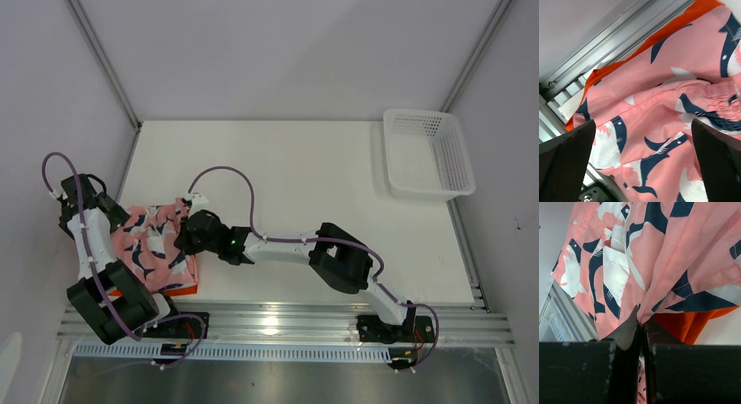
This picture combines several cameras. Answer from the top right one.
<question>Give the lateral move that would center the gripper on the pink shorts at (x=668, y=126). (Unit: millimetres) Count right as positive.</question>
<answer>33</answer>
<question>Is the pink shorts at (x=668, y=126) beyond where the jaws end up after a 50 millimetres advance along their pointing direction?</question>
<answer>No.</answer>
